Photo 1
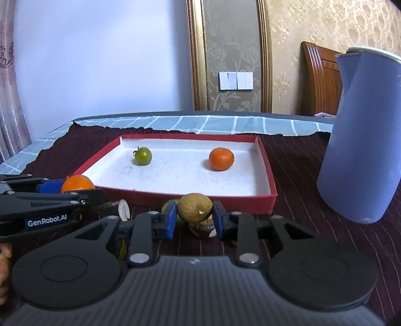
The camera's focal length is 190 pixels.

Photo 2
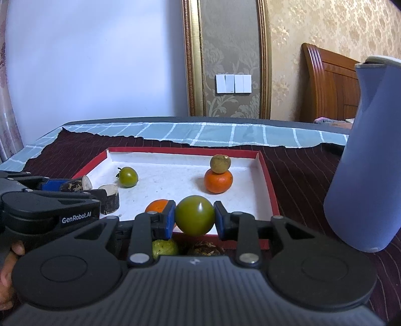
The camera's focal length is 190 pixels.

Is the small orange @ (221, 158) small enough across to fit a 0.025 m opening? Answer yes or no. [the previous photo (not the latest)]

no

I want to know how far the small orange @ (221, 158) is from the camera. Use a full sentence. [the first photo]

Along the camera's viewing axis, the small orange @ (221, 158) is 0.310 m out.

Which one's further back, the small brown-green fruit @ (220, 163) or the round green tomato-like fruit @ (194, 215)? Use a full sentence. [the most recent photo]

Out of the small brown-green fruit @ (220, 163) and the round green tomato-like fruit @ (194, 215), the one further from the camera is the small brown-green fruit.

